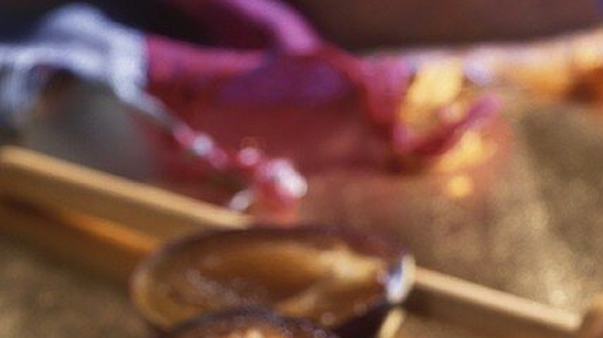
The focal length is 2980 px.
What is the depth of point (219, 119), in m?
0.78
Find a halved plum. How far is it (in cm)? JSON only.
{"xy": [279, 278], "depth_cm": 66.2}
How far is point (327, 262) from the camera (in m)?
0.66
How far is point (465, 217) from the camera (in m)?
0.73
